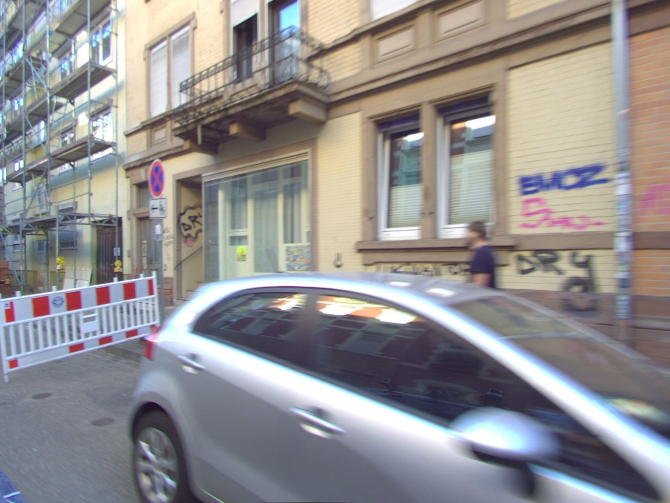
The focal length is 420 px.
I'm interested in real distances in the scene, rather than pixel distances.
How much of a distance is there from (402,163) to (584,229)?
3.01m

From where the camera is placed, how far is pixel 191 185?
1040 centimetres

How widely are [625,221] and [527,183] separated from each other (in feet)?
3.52

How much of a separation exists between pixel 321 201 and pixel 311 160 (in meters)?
1.41

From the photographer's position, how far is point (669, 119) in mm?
4433

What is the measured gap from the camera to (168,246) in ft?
33.4

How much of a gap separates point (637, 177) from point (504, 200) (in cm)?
132

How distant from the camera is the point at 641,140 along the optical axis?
4.60 meters

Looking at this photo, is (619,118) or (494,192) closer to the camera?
(619,118)

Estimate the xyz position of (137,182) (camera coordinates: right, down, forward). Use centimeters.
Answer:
(-540, -185, 1112)

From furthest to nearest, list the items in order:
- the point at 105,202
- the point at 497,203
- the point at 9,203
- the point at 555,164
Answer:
the point at 9,203
the point at 105,202
the point at 497,203
the point at 555,164

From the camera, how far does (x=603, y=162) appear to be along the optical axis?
15.7 feet

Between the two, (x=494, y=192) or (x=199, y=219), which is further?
(x=199, y=219)

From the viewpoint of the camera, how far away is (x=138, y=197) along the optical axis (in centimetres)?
1140

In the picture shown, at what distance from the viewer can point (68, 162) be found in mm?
13211

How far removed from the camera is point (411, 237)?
6.30m

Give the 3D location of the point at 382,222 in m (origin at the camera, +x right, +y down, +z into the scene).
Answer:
(0.75, -0.45, 6.72)

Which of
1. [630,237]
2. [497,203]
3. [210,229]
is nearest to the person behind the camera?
[630,237]

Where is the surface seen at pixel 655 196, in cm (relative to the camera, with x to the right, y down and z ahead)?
(330, -55, 452)

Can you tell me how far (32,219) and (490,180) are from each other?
15.7 meters

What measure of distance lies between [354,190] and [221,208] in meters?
4.82

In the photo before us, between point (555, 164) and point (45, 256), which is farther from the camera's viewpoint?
point (45, 256)

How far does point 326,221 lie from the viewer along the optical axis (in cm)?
715
